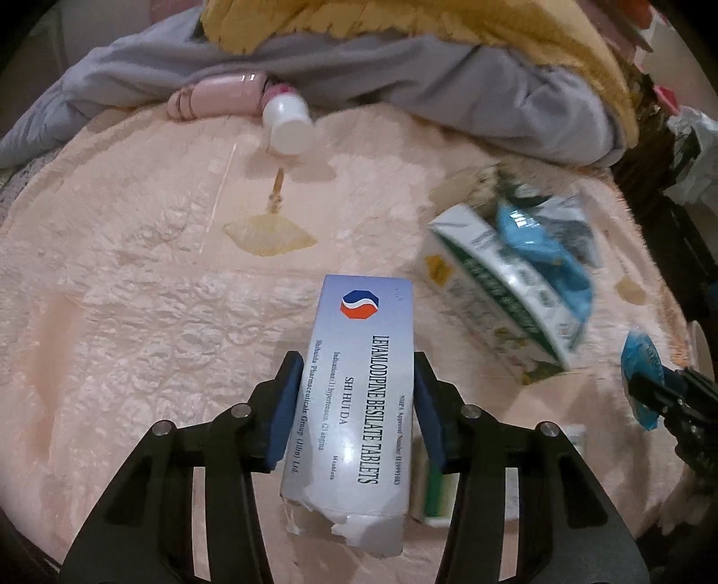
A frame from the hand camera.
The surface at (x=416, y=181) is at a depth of 9.8 inches.
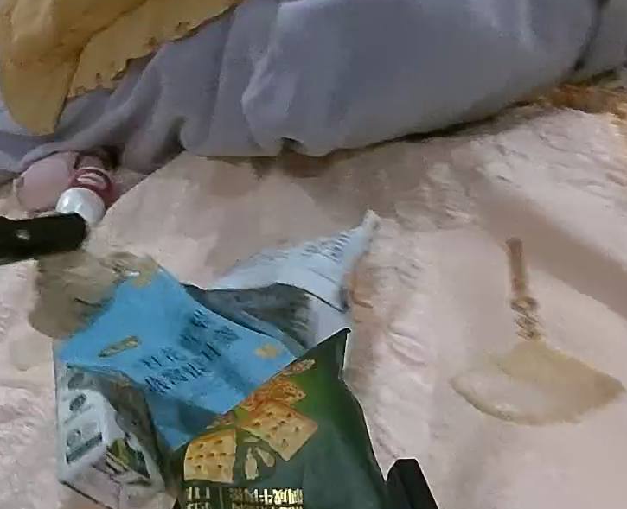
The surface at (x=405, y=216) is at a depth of 12.4 inches.
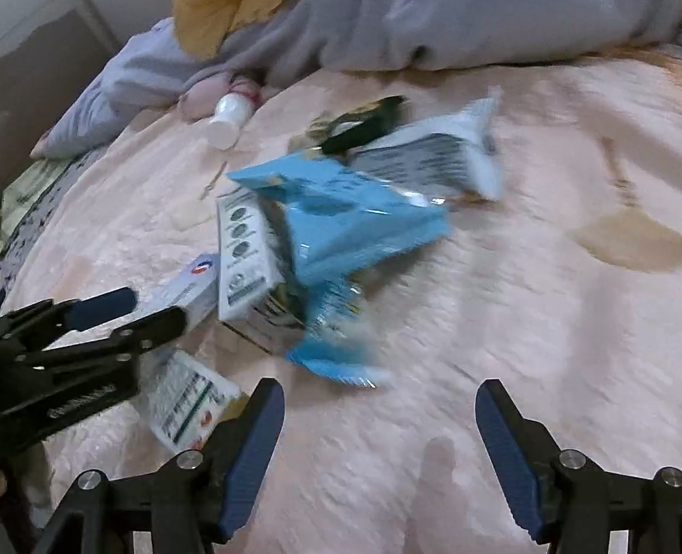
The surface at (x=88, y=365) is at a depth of 5.3 inches.
